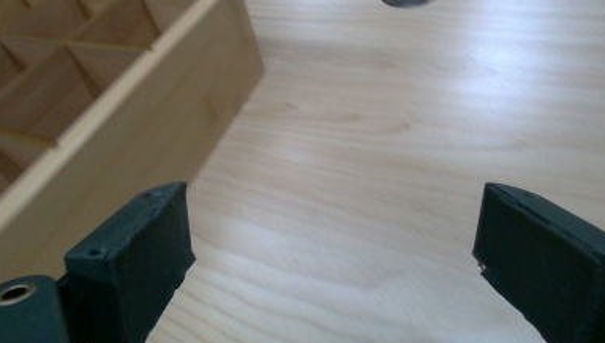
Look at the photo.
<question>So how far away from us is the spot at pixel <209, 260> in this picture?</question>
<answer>0.186 m</answer>
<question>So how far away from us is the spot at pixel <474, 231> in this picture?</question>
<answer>0.169 m</answer>
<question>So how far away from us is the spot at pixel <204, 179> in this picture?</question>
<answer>0.221 m</answer>
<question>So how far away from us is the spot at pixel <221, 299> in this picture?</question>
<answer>0.171 m</answer>
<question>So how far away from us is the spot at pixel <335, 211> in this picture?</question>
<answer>0.190 m</answer>
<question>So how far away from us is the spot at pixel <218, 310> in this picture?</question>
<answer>0.168 m</answer>
